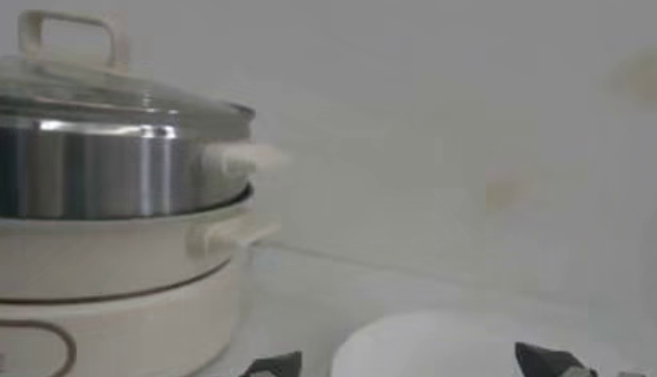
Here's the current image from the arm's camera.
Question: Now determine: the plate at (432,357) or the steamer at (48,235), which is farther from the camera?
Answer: I'd go with the plate.

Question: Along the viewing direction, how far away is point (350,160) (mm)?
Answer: Looks like 769 millimeters.

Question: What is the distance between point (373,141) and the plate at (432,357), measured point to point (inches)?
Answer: It comes to 13.4 inches.

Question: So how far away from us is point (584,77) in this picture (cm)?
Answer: Looks like 66.4 centimeters.

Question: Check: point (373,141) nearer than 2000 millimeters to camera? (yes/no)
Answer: Yes.

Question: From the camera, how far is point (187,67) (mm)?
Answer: 818 millimeters from the camera.

